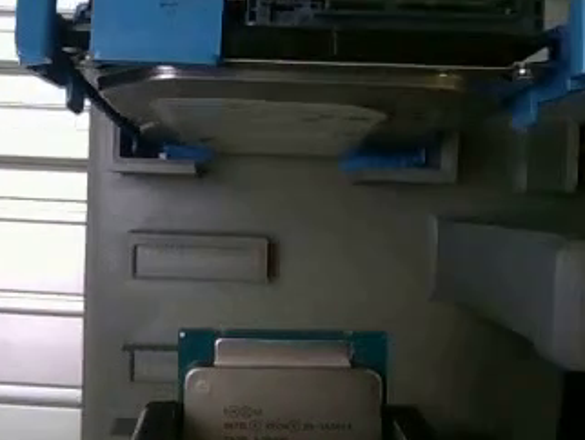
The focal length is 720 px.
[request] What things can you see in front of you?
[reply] A processor, black gripper fingers, a grey tray, and a metal part with blue plastic.
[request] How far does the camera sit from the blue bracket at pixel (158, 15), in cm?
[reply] 14
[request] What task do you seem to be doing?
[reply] I seem to be picking up or placing a computer part with the gripper.
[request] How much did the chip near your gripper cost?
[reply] I can't tell from the photo.
